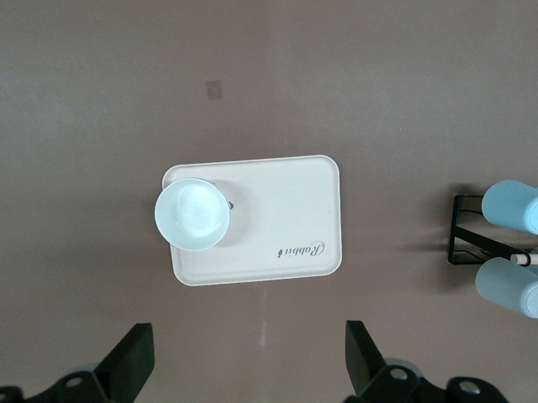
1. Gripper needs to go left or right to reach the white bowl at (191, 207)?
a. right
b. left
b. left
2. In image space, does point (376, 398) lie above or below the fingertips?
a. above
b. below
b. below
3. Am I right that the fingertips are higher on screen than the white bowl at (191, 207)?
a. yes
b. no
b. no
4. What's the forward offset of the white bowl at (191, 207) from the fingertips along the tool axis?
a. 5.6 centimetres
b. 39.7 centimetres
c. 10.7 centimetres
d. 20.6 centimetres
b. 39.7 centimetres
